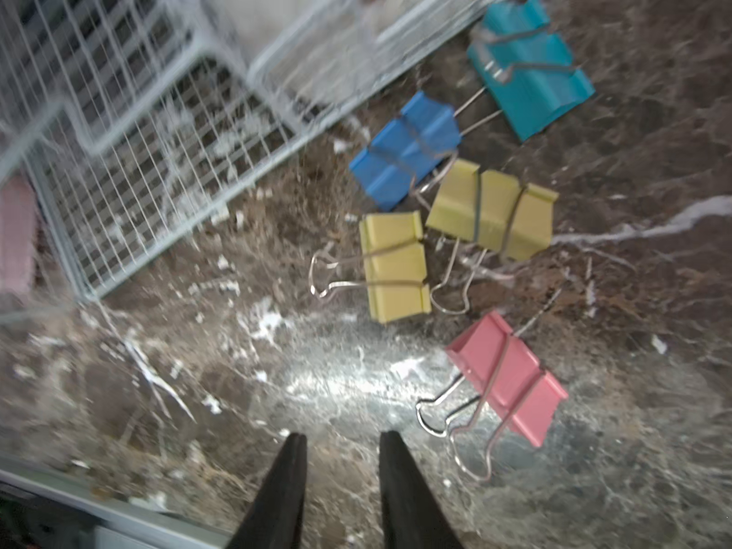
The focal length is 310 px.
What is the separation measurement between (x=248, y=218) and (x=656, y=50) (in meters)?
0.22

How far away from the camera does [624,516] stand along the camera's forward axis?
163 mm

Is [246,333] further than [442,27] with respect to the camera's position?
Yes

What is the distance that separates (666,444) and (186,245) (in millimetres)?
288

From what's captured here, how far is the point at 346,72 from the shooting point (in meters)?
0.15

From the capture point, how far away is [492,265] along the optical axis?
0.550ft

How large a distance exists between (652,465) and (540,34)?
0.640 feet

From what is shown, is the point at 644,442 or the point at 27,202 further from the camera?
the point at 27,202

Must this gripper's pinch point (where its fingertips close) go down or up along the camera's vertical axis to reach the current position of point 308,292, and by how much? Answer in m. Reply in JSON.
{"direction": "up", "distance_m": 0.041}

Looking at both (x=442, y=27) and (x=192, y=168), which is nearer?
(x=442, y=27)

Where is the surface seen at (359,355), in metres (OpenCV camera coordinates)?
(-0.005, 0.045, 0.186)

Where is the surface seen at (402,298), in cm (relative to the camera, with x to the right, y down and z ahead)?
(1.8, 1.1, 16.1)

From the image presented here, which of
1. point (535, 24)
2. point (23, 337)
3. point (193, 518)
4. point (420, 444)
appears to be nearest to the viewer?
point (535, 24)

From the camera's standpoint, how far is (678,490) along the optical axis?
0.518 feet

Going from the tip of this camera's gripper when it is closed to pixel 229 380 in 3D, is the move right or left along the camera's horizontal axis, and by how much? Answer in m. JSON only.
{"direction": "left", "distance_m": 0.088}

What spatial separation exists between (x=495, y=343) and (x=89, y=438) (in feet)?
1.06

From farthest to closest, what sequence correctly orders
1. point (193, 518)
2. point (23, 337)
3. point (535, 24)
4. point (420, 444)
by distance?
point (23, 337), point (193, 518), point (420, 444), point (535, 24)

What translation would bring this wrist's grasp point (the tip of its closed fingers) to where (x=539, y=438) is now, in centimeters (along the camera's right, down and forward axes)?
(8.5, 1.7, 5.0)

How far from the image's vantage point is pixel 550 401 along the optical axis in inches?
6.12

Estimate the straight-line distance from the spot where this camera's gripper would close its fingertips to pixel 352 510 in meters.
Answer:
0.13

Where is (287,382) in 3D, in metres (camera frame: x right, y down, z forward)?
(-0.053, 0.066, 0.197)

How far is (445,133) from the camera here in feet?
0.50

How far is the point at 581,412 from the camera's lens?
0.538 ft

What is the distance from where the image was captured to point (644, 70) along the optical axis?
0.15 m

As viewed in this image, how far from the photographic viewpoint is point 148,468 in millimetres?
228

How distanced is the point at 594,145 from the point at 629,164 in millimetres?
17

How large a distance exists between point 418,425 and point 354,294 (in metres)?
0.08
